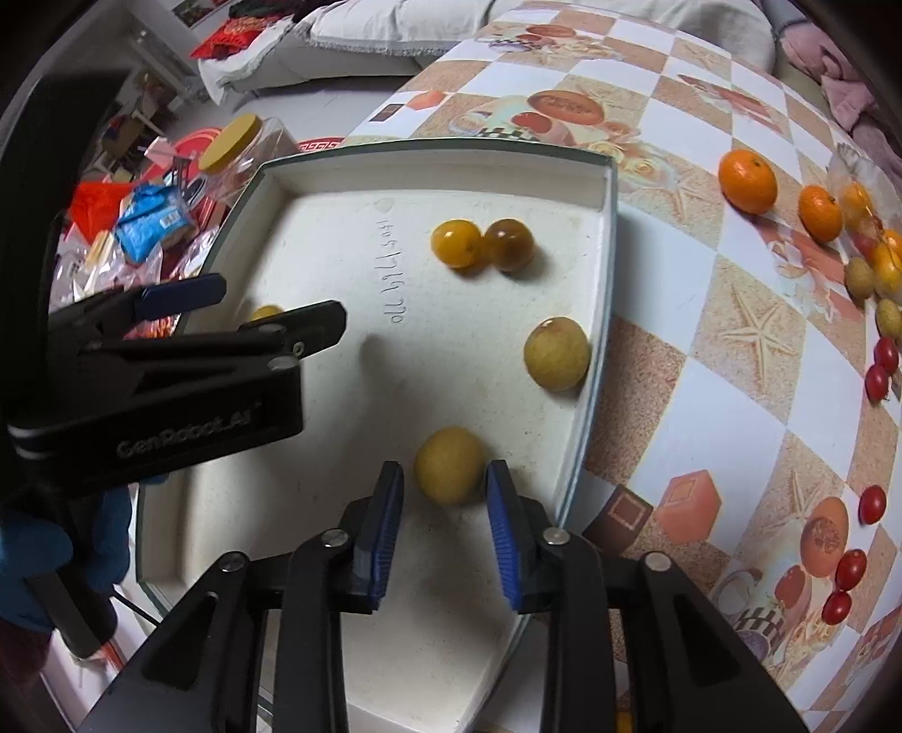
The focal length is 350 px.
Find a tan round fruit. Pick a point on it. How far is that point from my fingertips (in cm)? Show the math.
Where the fingertips would meet: pixel (445, 480), depth ≈ 12.9 cm
Tan round fruit: pixel (556, 352), depth ≈ 11.2 cm
Forward = object depth - fingertip depth = 11.2 - 12.9 = -1.7 cm
Right of the fingertips ≈ 3.7 cm
Down from the fingertips ≈ -4.7 cm
Distance = √(forward² + right² + down²) = √((-1.7)² + 3.7² + (-4.7)²) = 6.2 cm
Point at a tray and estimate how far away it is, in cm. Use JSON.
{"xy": [430, 349], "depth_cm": 14.8}
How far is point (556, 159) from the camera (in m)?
0.124
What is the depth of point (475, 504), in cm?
13.0
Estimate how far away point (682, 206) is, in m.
0.134
